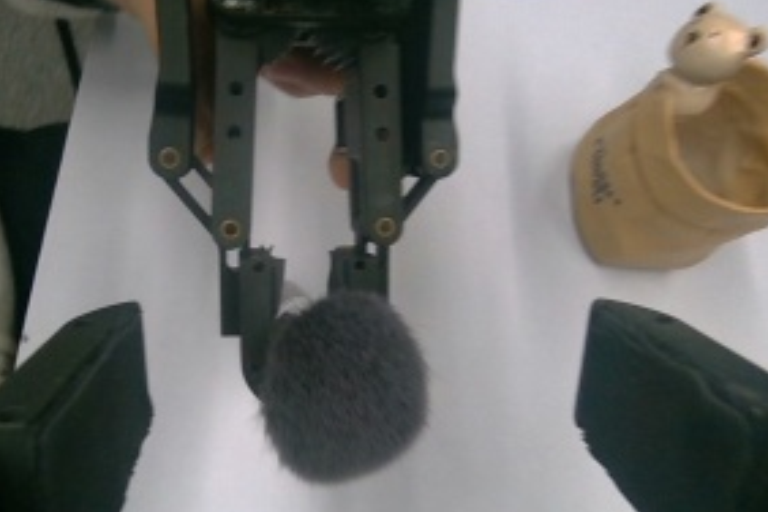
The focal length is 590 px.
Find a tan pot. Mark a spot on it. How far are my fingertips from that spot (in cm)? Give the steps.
Where the fingertips would meet: at (356, 331), depth ≈ 11.2 cm
Tan pot: at (690, 181), depth ≈ 23.2 cm
Forward = object depth - fingertip depth = 23.2 - 11.2 = 12.0 cm
Right of the fingertips ≈ 14.1 cm
Down from the fingertips ≈ -5.2 cm
Straight-line distance = √(forward² + right² + down²) = √(12.0² + 14.1² + (-5.2)²) = 19.2 cm
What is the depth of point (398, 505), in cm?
25.6
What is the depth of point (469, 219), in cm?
30.2
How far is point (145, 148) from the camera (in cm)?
29.5
